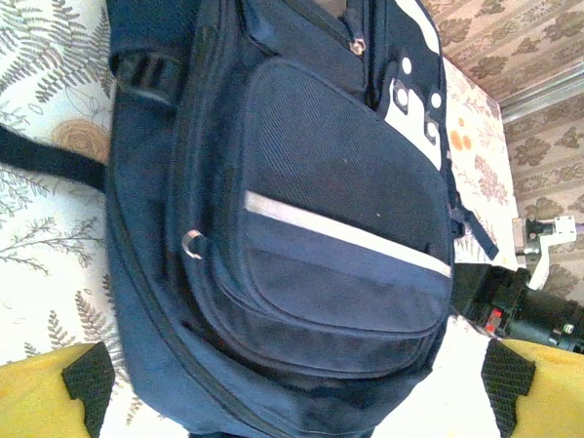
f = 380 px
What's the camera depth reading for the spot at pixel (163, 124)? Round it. roughly 22 cm
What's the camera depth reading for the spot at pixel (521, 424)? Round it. roughly 8 cm
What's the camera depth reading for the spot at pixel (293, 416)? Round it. roughly 22 cm
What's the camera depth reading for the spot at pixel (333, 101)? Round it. roughly 26 cm
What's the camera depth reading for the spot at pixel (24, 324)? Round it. roughly 22 cm
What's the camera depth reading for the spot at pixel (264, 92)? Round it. roughly 22 cm
